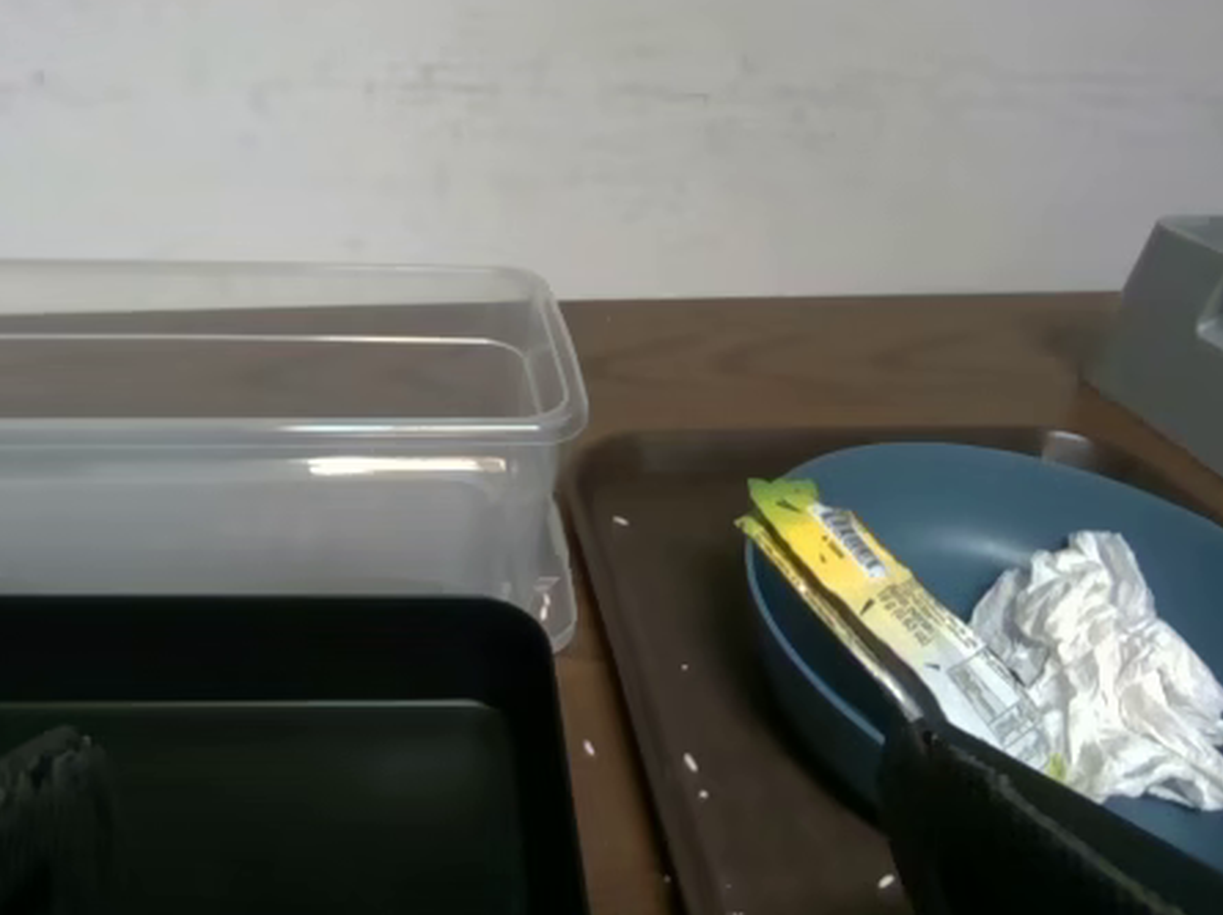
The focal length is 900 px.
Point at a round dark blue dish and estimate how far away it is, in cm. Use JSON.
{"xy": [968, 506], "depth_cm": 37.5}
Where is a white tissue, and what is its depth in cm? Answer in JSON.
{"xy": [1122, 685], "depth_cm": 29.7}
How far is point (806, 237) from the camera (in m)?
0.622
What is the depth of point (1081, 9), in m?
0.569
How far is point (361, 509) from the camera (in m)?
0.295
